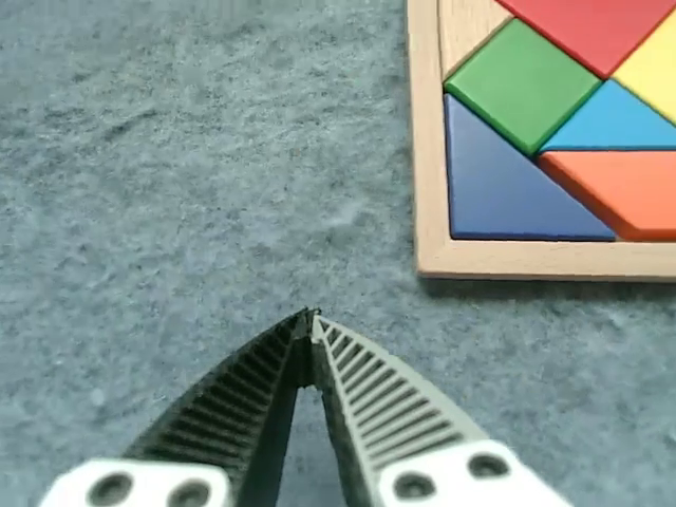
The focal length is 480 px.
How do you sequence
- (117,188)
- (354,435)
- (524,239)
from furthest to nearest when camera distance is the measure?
(117,188), (524,239), (354,435)

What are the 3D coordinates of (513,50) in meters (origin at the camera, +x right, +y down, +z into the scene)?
(0.057, -0.065, 0.155)

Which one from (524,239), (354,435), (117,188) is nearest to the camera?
(354,435)

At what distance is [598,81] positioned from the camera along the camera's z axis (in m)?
0.15

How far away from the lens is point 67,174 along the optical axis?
0.538 ft

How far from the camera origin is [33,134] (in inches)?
6.62

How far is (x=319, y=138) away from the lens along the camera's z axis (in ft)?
0.53

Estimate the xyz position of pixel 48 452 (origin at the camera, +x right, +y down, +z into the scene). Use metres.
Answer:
(-0.085, 0.059, 0.140)

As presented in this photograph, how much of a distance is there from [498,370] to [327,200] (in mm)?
73

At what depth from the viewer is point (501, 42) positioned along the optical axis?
0.16 meters

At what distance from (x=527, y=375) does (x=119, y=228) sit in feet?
0.44

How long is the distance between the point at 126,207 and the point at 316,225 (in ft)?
0.21

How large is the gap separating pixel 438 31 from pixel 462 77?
0.065 ft

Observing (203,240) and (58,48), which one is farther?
(58,48)

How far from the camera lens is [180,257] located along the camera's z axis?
154 mm

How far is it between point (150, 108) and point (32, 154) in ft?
0.14

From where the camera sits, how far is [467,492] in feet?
0.23

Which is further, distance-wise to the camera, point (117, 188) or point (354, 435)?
point (117, 188)

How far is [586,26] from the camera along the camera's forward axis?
155 mm

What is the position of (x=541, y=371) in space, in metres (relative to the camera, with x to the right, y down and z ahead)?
(0.058, 0.034, 0.137)

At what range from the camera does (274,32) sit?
6.85 inches

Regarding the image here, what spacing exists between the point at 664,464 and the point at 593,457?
0.75 inches

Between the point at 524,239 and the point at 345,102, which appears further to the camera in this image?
the point at 345,102
